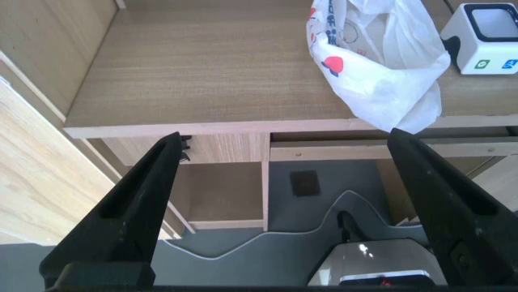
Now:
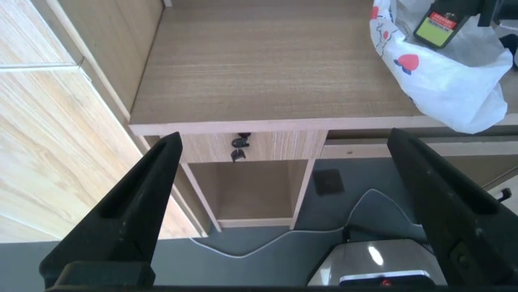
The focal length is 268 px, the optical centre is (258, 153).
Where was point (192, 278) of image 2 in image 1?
[163, 280]
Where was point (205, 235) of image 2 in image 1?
[178, 237]
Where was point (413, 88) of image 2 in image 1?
[343, 90]
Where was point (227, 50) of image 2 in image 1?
[173, 53]
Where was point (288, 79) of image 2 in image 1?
[229, 81]
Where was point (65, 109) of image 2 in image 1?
out of view
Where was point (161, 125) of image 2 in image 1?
[96, 128]
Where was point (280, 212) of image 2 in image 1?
[252, 213]
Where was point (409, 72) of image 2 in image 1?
[336, 74]
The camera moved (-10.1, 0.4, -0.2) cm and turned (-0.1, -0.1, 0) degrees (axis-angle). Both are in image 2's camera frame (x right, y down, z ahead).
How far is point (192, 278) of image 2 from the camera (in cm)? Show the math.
In image 1: (163, 280)
Lens distortion: small
Without the rotation = (163, 280) rotated by (0.1, 0.1, 0) degrees = (164, 279)
Parallax in x = 164 - 192 = -28 px
Pixels from centre = 164 - 258 = -94 px
Depth = (focal length * move right - pixels from centre * move ahead) / parallax = (268 * (-10.1) - (-94) * (-0.2)) / (-28) = (-2706.8 - 18.8) / (-28) = -2725.6 / (-28) = 97.3 cm
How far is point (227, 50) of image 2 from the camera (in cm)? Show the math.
In image 1: (173, 53)
Lens distortion: small
Without the rotation = (173, 53) rotated by (0.1, 0.1, 0) degrees = (173, 53)
Parallax in x = 173 - 227 = -54 px
Pixels from centre = 173 - 258 = -85 px
Depth = (focal length * move right - pixels from centre * move ahead) / parallax = (268 * (-10.1) - (-85) * (-0.2)) / (-54) = (-2706.8 - 17) / (-54) = -2723.8 / (-54) = 50.4 cm
